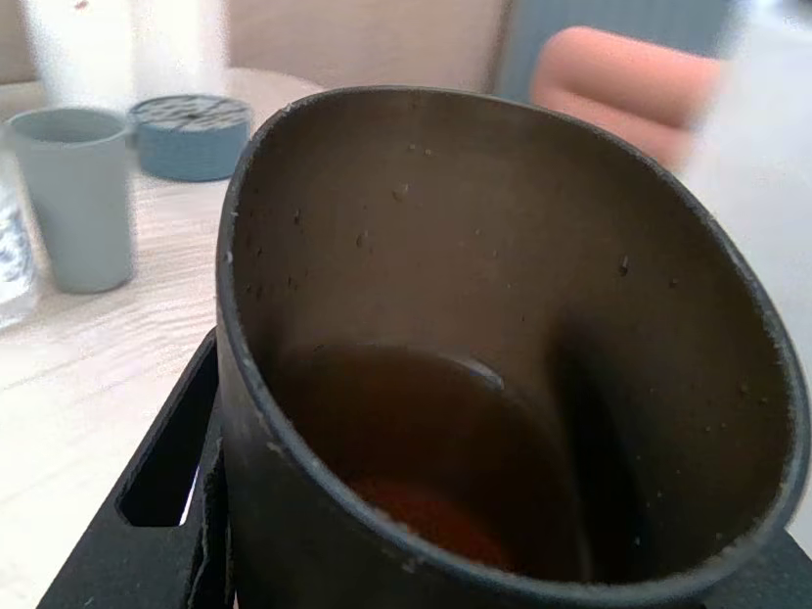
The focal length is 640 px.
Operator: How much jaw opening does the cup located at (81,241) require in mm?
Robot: 67
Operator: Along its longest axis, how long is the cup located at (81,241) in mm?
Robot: 137
